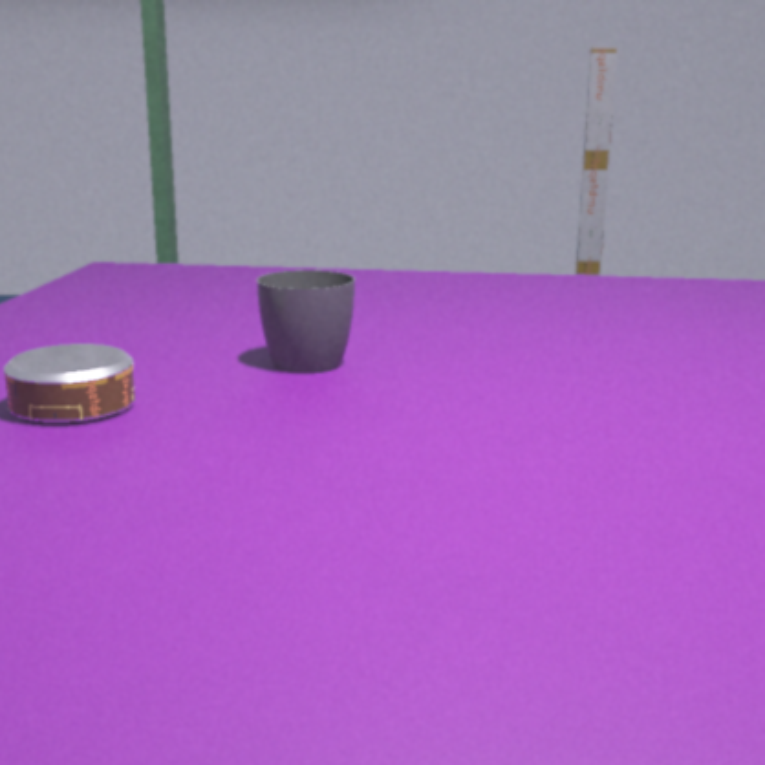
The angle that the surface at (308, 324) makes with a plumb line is 7°.
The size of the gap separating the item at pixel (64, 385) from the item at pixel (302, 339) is 11.3cm.
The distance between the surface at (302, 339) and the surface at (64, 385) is 18.8cm.
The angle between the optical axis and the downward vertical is 73°.
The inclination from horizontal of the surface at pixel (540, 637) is 0°.
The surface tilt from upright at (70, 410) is 1°.
